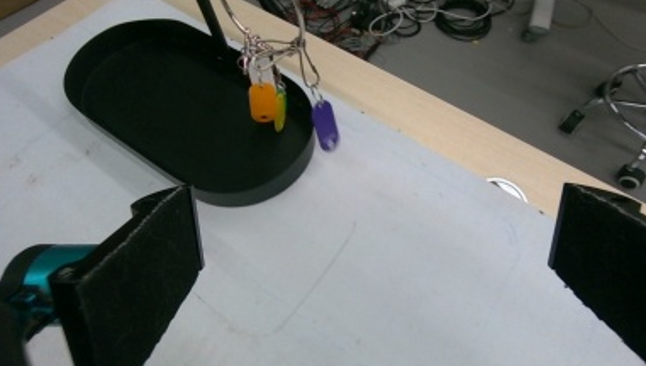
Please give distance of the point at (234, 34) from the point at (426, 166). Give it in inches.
12.1 in
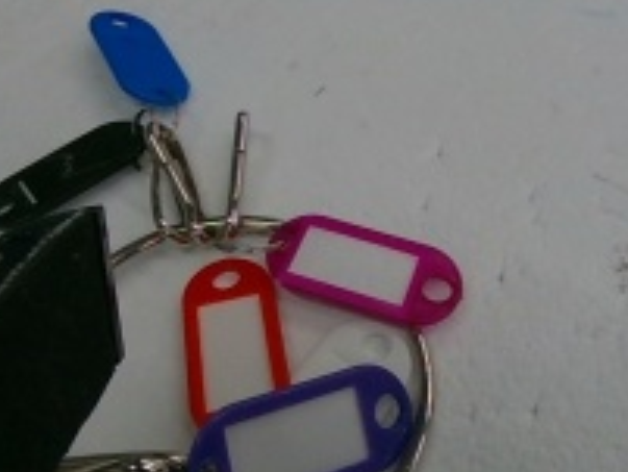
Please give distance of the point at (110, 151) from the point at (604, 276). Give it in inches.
5.3 in
